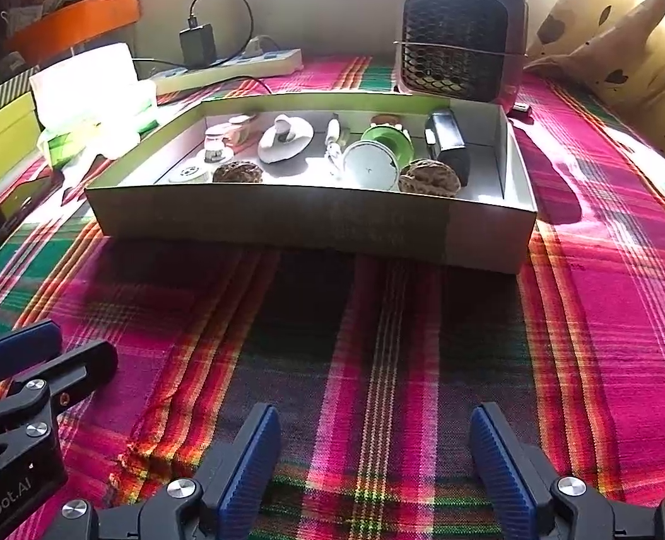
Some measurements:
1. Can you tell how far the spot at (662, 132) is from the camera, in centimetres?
48.7 centimetres
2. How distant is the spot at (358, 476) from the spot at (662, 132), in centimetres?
77.3 centimetres
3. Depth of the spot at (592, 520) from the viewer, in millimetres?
52 millimetres
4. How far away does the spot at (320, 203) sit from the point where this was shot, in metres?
0.168 metres
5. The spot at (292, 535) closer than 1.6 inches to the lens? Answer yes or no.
no
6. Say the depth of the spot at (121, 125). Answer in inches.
13.8 inches
